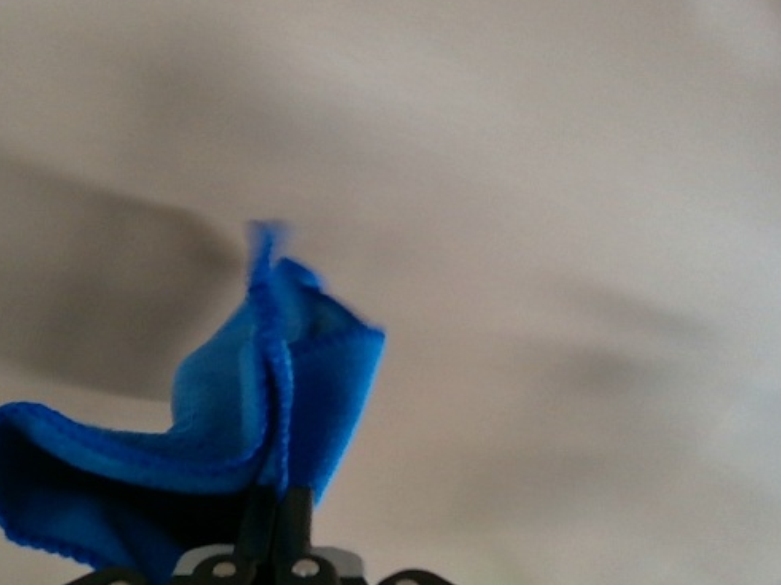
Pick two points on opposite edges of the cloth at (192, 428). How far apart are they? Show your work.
Real span ≈ 11.3 cm
Edges: (28, 545), (353, 315)
Span in pixels = √((353 − 28)² + (545 − 315)²) = 398 px
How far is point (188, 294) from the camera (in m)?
0.430
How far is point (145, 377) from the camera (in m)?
0.447
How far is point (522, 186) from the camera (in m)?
0.511
